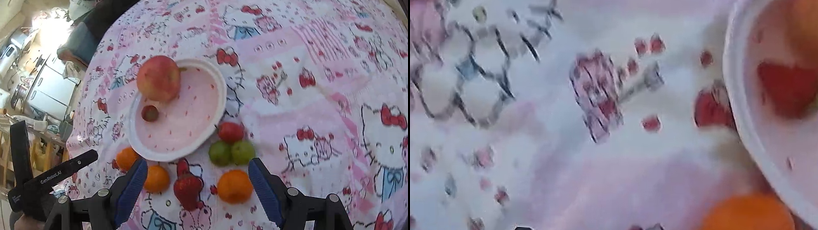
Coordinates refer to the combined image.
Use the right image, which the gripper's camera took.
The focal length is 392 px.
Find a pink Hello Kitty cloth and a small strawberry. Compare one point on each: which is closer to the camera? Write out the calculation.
Pink Hello Kitty cloth: at (475, 107), depth ≈ 17.4 cm
Small strawberry: at (792, 89), depth ≈ 20.7 cm
Comparison: 17.4 < 20.7
Answer: pink Hello Kitty cloth
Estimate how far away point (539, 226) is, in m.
0.162
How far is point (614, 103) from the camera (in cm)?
20.4
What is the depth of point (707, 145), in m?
0.199
